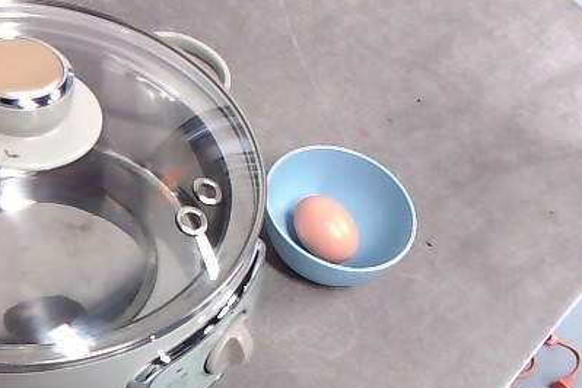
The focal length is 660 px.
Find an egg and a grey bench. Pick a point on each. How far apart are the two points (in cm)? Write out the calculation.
Egg: at (327, 228), depth ≈ 49.9 cm
Grey bench: at (490, 102), depth ≈ 71.1 cm
Difference in the image plane ≈ 22.7 cm
Depth difference = 71.1 - 49.9 = 21.2 cm
Straight-line distance = √(difference in the image plane² + depth difference²) = √(22.7² + 21.2²) = 31.1 cm
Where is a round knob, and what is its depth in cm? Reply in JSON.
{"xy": [16, 78], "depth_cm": 29.0}
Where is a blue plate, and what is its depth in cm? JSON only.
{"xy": [374, 183], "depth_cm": 53.2}
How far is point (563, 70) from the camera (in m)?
0.787
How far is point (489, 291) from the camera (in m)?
0.569
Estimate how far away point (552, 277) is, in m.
0.599
